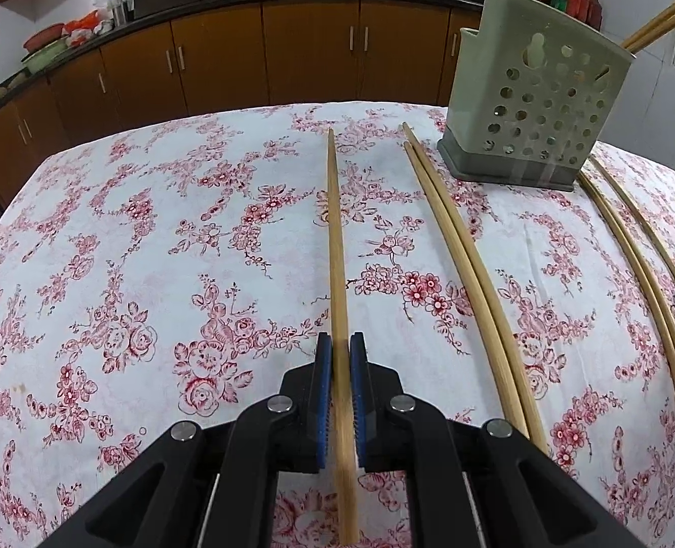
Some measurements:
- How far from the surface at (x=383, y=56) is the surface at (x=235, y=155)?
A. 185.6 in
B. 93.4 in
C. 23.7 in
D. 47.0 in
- D.
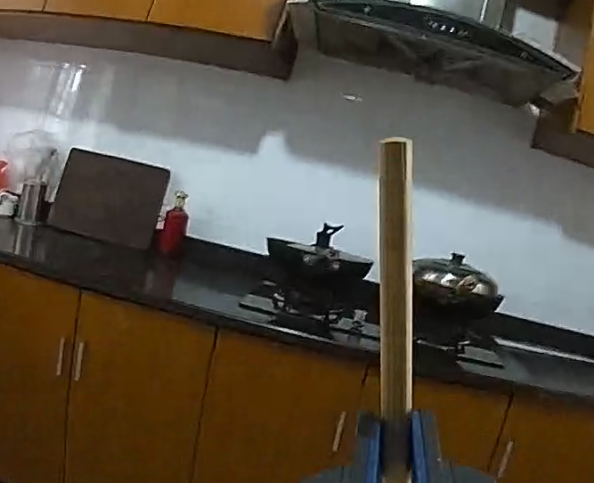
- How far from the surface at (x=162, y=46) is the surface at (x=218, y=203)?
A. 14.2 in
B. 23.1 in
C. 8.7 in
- B.
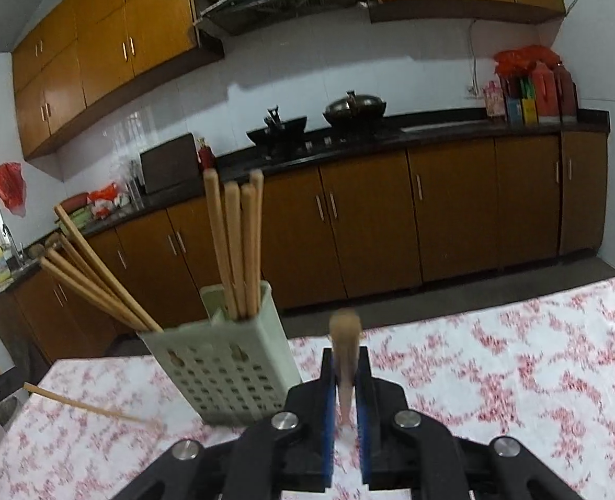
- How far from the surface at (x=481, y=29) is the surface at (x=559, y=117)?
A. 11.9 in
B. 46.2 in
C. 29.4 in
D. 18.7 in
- C.
